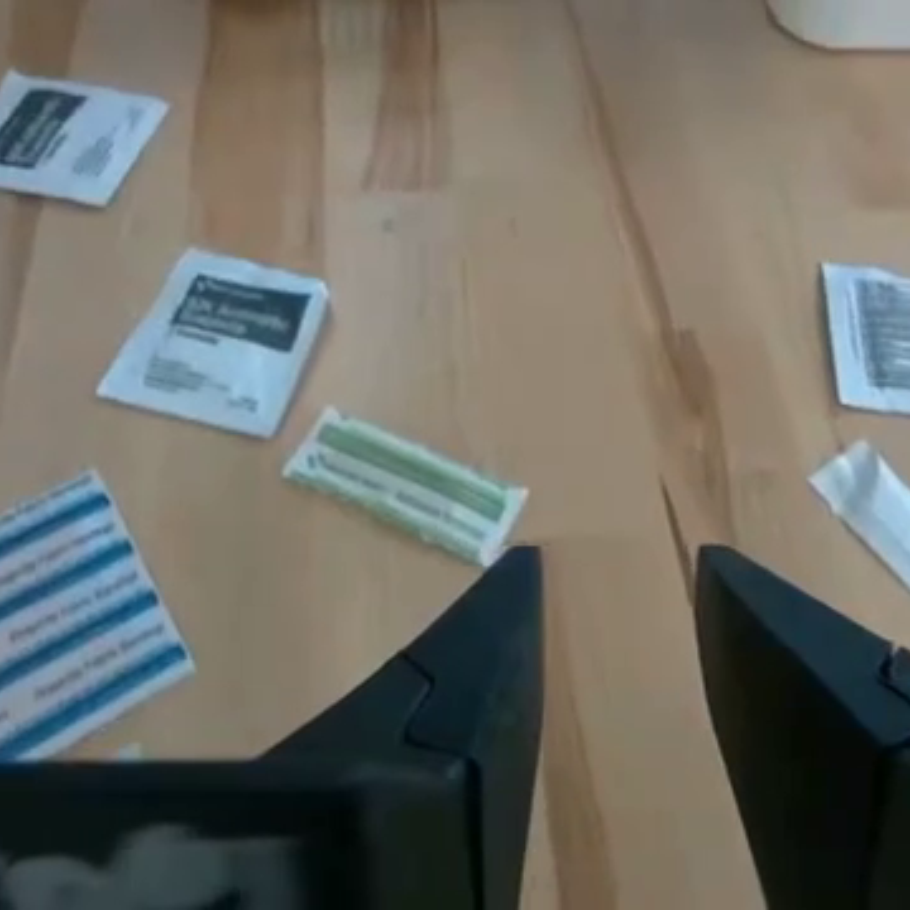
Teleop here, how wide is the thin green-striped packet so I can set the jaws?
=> 22 millimetres.
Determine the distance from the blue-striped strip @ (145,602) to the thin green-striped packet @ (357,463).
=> 61 millimetres.
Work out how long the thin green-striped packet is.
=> 60 millimetres.
